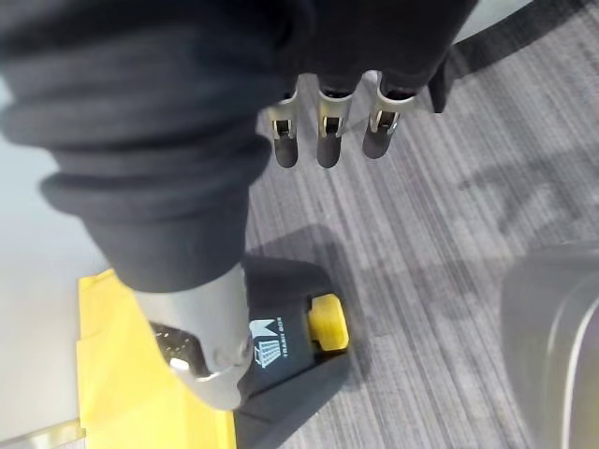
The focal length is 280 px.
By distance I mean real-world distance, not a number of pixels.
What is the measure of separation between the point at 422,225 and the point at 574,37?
1.349 feet

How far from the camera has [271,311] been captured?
0.474m

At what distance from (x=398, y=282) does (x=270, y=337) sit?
1.027ft

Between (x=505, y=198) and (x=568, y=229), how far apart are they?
0.336ft

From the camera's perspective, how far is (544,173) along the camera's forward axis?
0.485 m

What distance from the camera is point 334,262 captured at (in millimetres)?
706

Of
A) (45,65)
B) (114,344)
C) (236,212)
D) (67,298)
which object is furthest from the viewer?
(67,298)

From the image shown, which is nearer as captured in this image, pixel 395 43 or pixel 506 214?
pixel 395 43

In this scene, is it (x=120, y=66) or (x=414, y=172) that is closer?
(x=120, y=66)

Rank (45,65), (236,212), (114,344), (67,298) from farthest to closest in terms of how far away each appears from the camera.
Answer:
(67,298)
(114,344)
(236,212)
(45,65)

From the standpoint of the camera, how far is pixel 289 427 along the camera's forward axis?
423 mm

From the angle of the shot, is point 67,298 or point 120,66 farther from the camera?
point 67,298

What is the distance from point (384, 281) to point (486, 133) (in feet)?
1.157

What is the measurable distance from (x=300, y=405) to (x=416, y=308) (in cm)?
29.8

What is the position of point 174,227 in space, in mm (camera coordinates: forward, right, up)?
(56, -23, 1)

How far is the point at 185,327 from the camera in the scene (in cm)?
7.0

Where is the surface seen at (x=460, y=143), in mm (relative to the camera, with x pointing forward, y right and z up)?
(569, 343, 182)

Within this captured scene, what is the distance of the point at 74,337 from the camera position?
0.510m

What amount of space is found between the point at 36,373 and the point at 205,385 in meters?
0.560

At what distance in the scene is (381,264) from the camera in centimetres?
63.4

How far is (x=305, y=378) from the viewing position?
1.615 ft

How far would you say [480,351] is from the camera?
1.666ft

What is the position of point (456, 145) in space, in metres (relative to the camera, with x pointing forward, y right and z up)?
(0.573, 0.336, 0.180)
